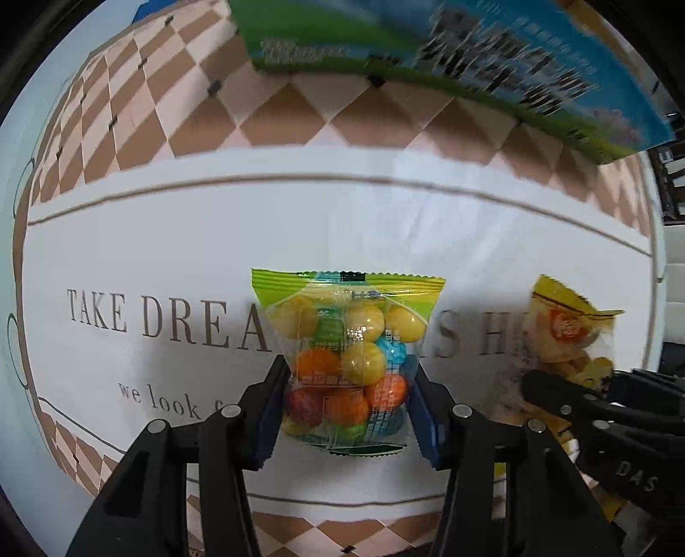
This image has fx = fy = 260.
The distance from the camera to the white printed tablecloth @ (171, 239) is 13.8 cm.
Relative to the camera, the surface at (146, 310) sits at a depth of 13.9 cm.
The segment joining the white printed tablecloth @ (171, 239) and the surface at (430, 189) has a length of 16.3 cm.
